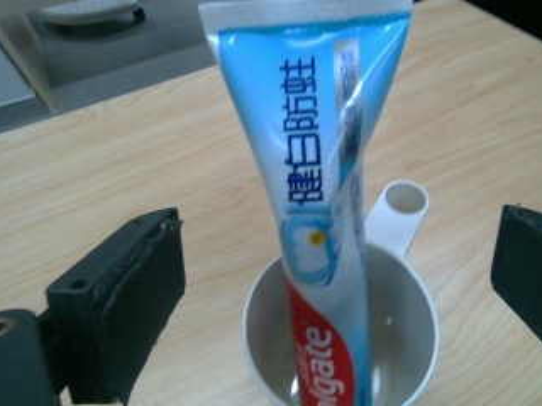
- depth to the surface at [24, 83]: 133.3 centimeters
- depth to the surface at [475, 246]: 26.1 centimeters
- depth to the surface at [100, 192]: 32.5 centimeters
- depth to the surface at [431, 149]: 32.2 centimeters
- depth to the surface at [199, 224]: 29.6 centimeters
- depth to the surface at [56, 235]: 30.2 centimeters
